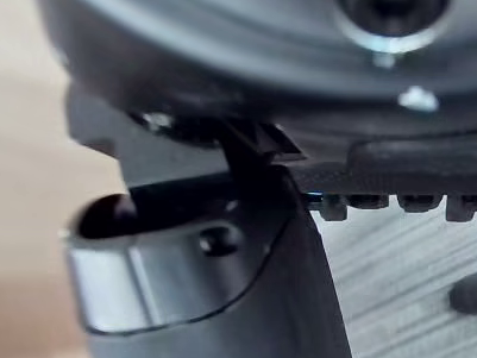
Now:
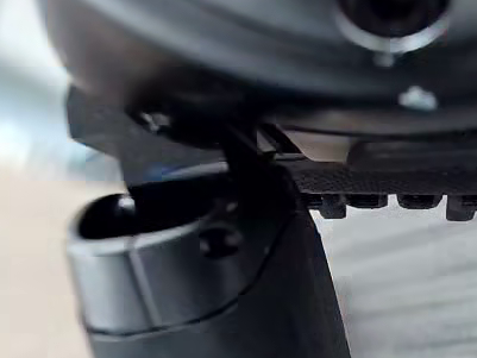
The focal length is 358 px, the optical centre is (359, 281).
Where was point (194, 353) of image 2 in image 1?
on the gripper
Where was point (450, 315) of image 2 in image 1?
[387, 281]
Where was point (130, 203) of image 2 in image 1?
on the gripper
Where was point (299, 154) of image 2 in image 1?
on the gripper
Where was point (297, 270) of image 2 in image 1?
on the gripper
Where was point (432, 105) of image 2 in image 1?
on the gripper
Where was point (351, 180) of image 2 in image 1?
on the gripper
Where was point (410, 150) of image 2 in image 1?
on the gripper
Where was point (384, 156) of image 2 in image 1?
on the gripper
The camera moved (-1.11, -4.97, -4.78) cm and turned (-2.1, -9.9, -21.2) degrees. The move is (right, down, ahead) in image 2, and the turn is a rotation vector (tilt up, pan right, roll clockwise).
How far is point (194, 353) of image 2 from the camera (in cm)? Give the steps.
Same point in image 1: it moves with the camera, so can't triangulate
Depth by eye ≈ 4.9 cm
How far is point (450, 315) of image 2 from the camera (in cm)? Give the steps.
Same point in image 1: (387, 281)
Lens distortion: small
Without the rotation = (387, 281) rotated by (2.1, 9.9, 21.2) degrees = (450, 290)
Parallax in y = 290 - 315 = -25 px
Pixels from centre = 290 - 281 = 9 px
Depth = (focal length × move down - pixels from centre × move ahead) / parallax = (358 × (-4.97) - 9 × (-4.78)) / (-25) = (-1779.26 - (-43.02)) / (-25) = -1736.24 / (-25) = 69.4 cm
